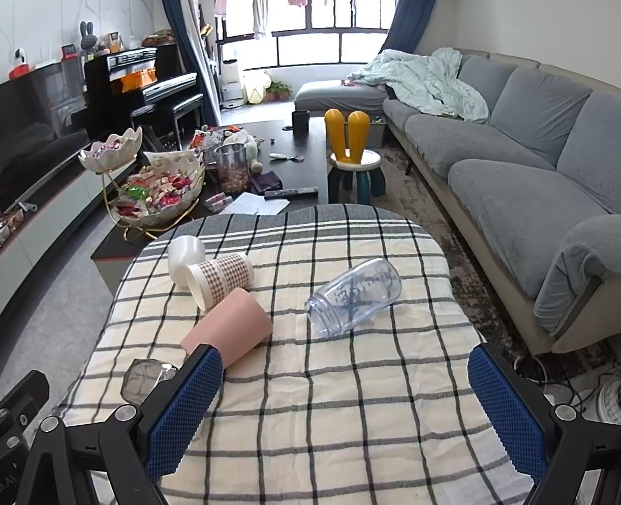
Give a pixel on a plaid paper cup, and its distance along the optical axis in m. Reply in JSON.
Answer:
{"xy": [219, 277], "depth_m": 0.437}

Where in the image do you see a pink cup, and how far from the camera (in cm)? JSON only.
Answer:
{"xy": [229, 329], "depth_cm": 35.7}

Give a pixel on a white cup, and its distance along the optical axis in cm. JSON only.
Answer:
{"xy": [186, 251], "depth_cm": 47.9}

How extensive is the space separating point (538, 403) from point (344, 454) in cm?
27.7

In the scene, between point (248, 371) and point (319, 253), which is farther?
point (319, 253)

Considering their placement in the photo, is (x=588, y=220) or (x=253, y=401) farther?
(x=588, y=220)

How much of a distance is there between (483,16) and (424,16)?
2.437 ft

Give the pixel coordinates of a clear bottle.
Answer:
(354,296)

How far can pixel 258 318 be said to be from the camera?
371mm

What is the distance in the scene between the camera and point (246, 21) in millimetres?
3576

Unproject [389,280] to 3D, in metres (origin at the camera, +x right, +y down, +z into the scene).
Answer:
(0.103, 0.037, 0.398)

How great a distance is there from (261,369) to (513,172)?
44.87 inches

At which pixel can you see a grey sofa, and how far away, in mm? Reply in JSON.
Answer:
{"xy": [569, 184], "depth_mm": 941}

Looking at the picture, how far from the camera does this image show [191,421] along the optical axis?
0.270ft

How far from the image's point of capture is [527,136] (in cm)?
129.7

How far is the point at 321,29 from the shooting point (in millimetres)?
3814

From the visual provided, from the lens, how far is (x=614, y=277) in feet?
1.245

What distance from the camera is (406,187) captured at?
70.31 inches

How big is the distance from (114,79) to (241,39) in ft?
8.983

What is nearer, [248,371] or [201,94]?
[248,371]

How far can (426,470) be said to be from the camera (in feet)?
0.823

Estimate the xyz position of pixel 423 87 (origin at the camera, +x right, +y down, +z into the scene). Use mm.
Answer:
(804, -1233, 1976)
